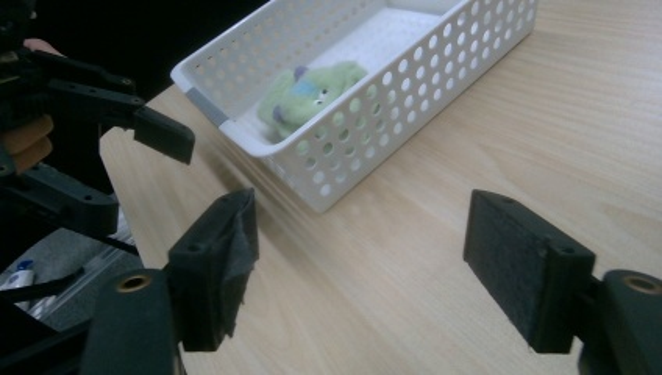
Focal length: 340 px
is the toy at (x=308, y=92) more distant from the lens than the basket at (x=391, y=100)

Yes.

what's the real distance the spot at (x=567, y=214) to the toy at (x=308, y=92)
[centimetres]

About 20.8 centimetres.

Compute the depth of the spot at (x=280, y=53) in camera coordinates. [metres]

About 0.387 metres.

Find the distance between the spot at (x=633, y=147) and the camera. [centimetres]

About 21.4 centimetres.

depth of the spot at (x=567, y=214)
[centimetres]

About 20.2 centimetres.

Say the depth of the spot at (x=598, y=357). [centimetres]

About 6.3 centimetres.

